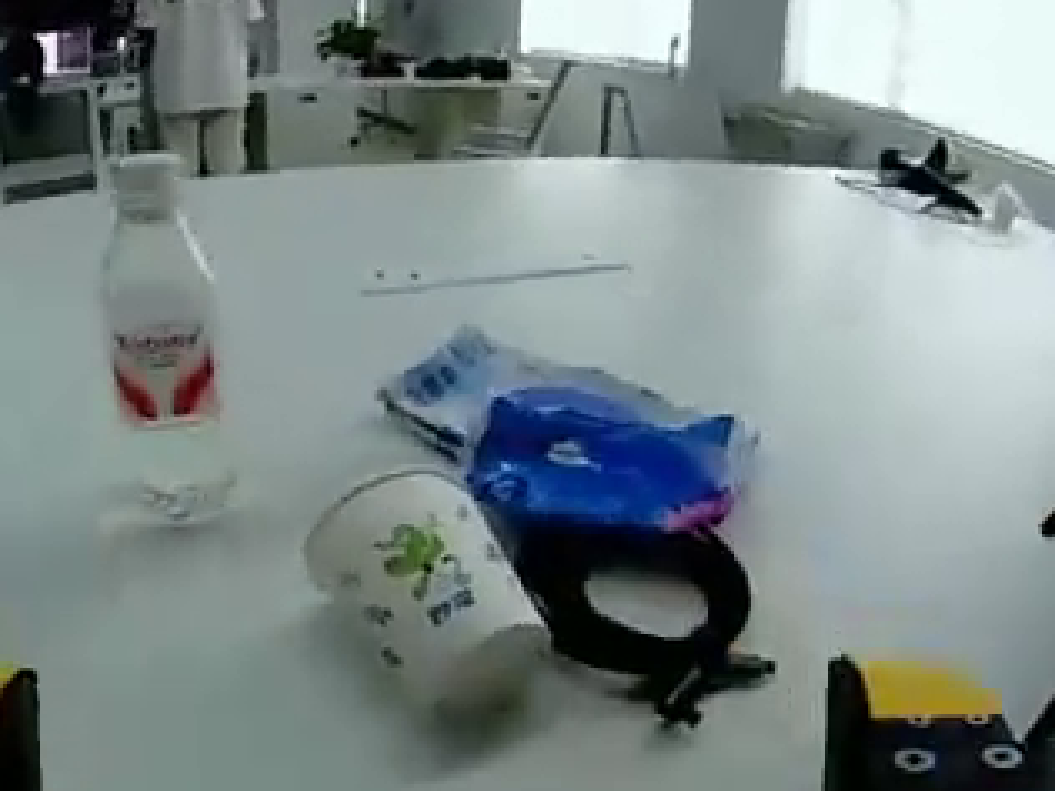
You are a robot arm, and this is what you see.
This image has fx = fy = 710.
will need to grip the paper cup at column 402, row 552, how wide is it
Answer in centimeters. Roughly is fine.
6 cm.

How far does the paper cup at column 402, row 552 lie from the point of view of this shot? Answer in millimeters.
239 mm.

